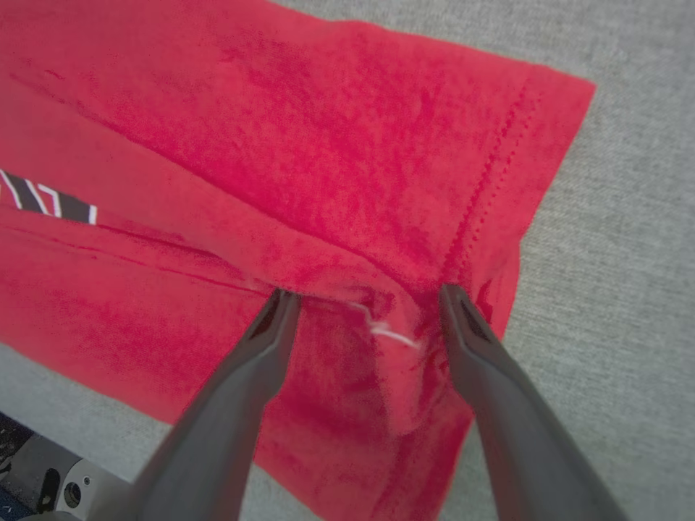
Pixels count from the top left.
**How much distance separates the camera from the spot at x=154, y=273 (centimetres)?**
13.0 cm

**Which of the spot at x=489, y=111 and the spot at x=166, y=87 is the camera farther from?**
the spot at x=166, y=87

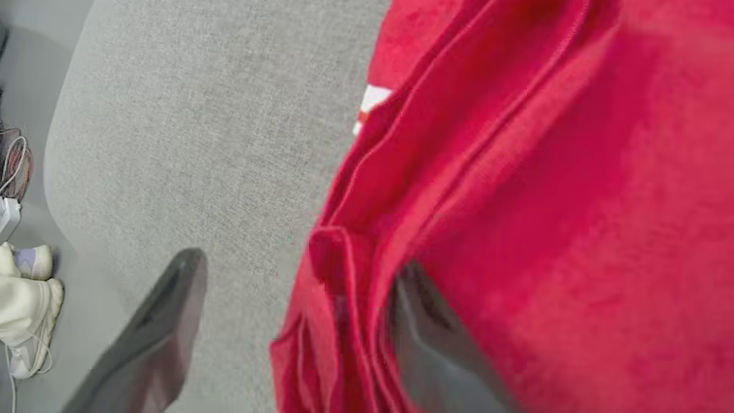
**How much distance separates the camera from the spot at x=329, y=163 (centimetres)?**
18.6 cm

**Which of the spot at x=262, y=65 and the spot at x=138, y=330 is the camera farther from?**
the spot at x=262, y=65

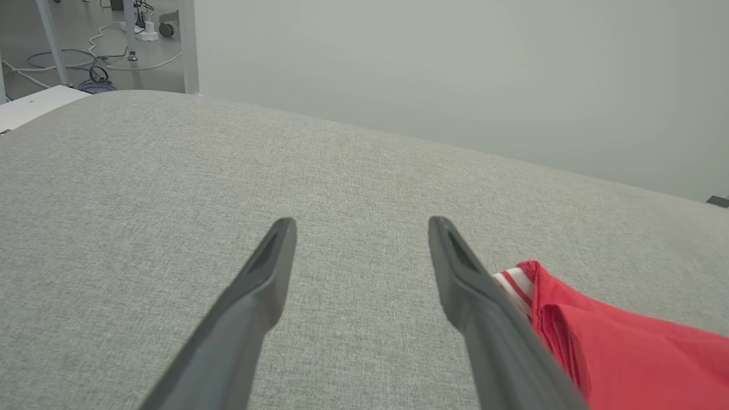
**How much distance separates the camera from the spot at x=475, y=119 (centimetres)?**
67.4 cm

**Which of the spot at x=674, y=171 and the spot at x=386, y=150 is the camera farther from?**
the spot at x=674, y=171

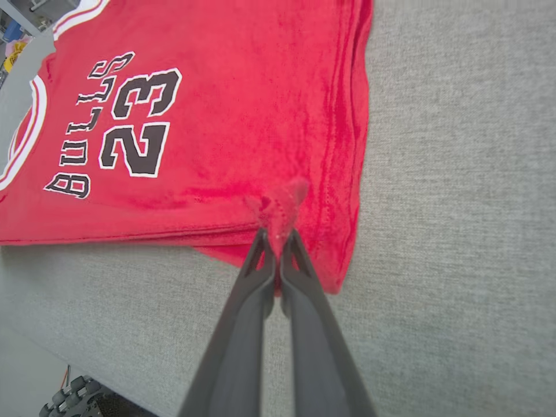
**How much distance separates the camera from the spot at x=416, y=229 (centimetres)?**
13.7 cm

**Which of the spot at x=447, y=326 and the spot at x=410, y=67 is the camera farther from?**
the spot at x=410, y=67

